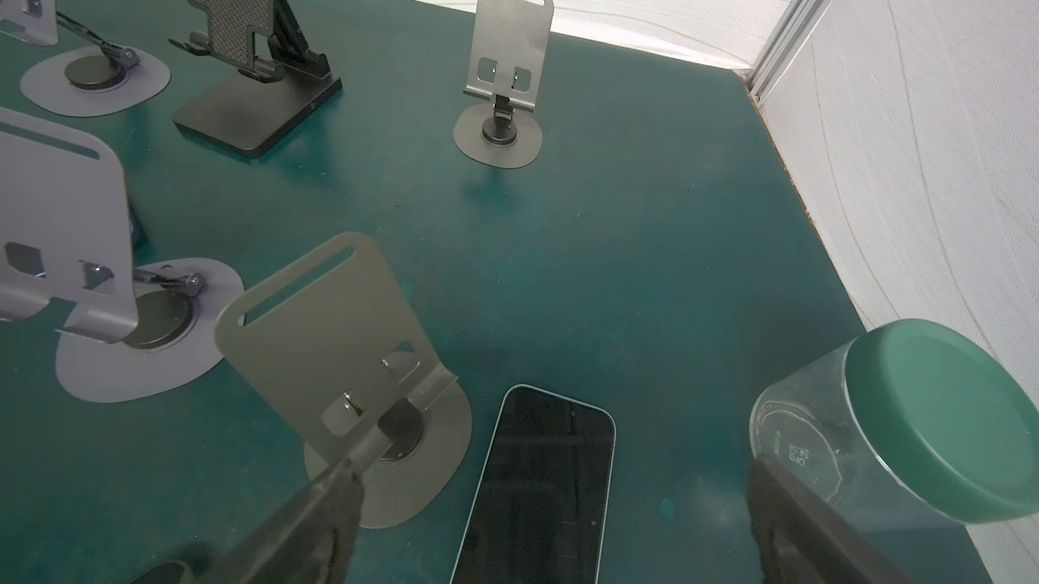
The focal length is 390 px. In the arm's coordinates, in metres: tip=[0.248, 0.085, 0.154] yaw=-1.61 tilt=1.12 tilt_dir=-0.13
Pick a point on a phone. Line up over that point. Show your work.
Phone: at (525, 567)
Going straight down, the gripper lands at: (496, 528)
Gap right in the image ≈ 0.016 m
Gap up in the image ≈ -0.015 m
Image right, in the arm's axes = (cos(yaw), sin(yaw)) = (cos(-1.61), sin(-1.61)) = (-0.039, -0.999)
Image up, in the arm's axes = (-sin(yaw), cos(yaw)) = (0.999, -0.039)
Move = gap right × image right + gap up × image up = 0.016 × (-0.039, -0.999) + (-0.015) × (0.999, -0.039) = (-0.016, -0.015) m
New position = tip + move = (0.248, 0.085) + (-0.016, -0.015) = (0.232, 0.070) m
Distance to move = √((-0.016)² + (-0.015)²) = 0.022 m
Lined up already (within 0.02 m)? 0.022 ≥ 0.02, so no
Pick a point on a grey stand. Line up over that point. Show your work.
Grey stand: at (339, 359)
Going straight down, the gripper lands at: (496, 528)
Gap right in the image ≈ -0.073 m
Gap up in the image ≈ 0.046 m
Image right, in the arm's axes = (cos(yaw), sin(yaw)) = (cos(-1.61), sin(-1.61)) = (-0.039, -0.999)
Image up, in the arm's axes = (-sin(yaw), cos(yaw)) = (0.999, -0.039)
Move = gap right × image right + gap up × image up = -0.073 × (-0.039, -0.999) + 0.046 × (0.999, -0.039) = (0.049, 0.071) m
New position = tip + move = (0.248, 0.085) + (0.049, 0.071) = (0.297, 0.156) m
Distance to move = √(0.049² + 0.071²) = 0.086 m
Lined up already (within 0.02 m)? 0.086 ≥ 0.02, so no
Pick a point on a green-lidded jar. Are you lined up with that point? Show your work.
Green-lidded jar: at (905, 426)
Going straight down, the gripper lands at: (496, 528)
Gap right in the image ≈ 0.162 m
Gap up in the image ≈ 0.028 m
Image right, in the arm's axes = (cos(yaw), sin(yaw)) = (cos(-1.61), sin(-1.61)) = (-0.039, -0.999)
Image up, in the arm's axes = (-sin(yaw), cos(yaw)) = (0.999, -0.039)
Move = gap right × image right + gap up × image up = 0.162 × (-0.039, -0.999) + 0.028 × (0.999, -0.039) = (0.022, -0.163) m
New position = tip + move = (0.248, 0.085) + (0.022, -0.163) = (0.270, -0.078) m
Distance to move = √(0.022² + (-0.163)²) = 0.164 m
Lined up (within 0.02 m)? 0.164 ≥ 0.02, so no
